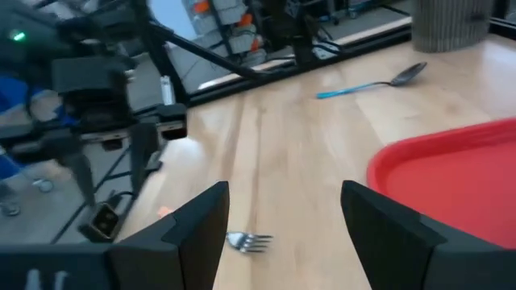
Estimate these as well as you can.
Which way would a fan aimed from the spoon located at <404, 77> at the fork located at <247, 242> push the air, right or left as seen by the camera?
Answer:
left
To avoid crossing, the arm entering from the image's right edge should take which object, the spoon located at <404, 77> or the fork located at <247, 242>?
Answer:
the spoon
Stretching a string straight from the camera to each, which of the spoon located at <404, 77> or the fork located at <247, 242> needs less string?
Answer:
the fork
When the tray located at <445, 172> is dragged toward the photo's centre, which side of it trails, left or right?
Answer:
right
